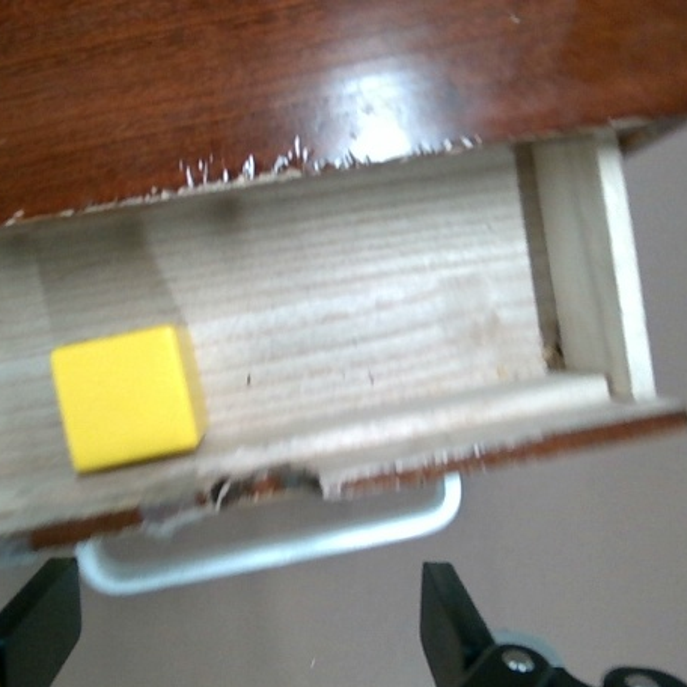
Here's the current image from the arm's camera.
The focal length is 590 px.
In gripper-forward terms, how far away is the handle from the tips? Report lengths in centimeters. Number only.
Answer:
7.2
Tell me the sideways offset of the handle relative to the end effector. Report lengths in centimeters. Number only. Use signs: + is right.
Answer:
-6.4
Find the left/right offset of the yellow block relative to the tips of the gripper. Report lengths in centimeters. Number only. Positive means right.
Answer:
-5.1
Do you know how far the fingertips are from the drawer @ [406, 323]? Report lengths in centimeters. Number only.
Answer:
15.0
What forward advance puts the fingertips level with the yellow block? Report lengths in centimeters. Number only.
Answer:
6.2
